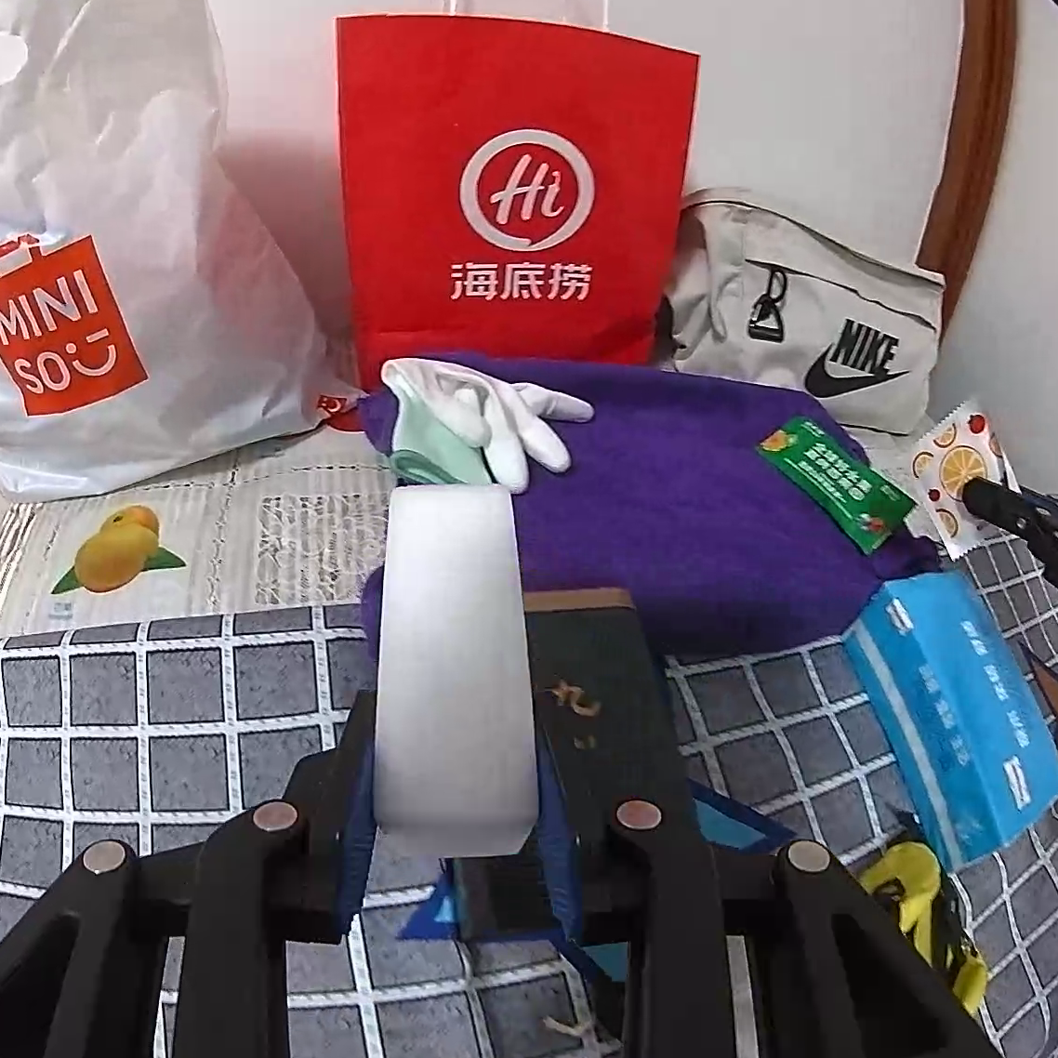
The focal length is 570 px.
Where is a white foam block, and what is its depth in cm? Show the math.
Position in the image: (455, 720)
Edges: (378, 671), (528, 671)
Size in pixels = 528 − 378 = 150 px
Real size ≈ 2.9 cm
Distance from the camera = focal length × real size ÷ size in pixels = 570 × 2.9 ÷ 150 = 11.0 cm
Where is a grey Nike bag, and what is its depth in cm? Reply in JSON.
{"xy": [770, 301], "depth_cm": 36.9}
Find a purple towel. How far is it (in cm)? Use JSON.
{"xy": [667, 507], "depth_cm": 33.6}
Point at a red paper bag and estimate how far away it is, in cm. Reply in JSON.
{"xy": [511, 163], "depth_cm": 28.4}
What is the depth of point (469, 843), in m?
0.100
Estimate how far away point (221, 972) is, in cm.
4.9
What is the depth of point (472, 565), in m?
0.121
